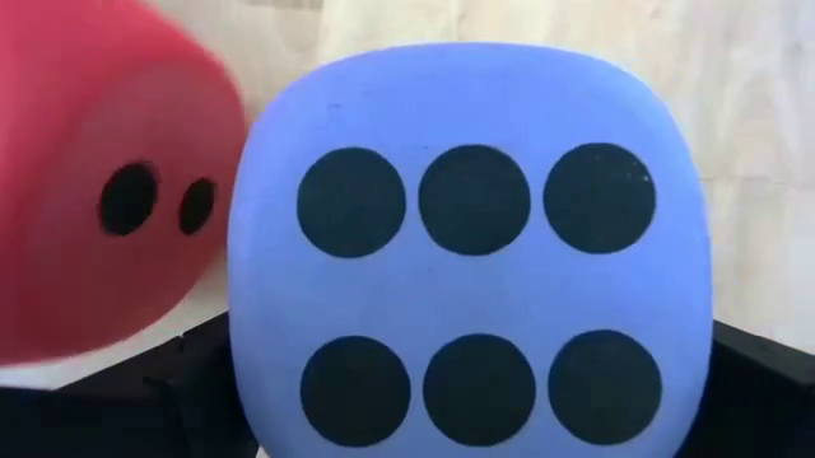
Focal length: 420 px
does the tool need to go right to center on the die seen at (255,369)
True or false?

False.

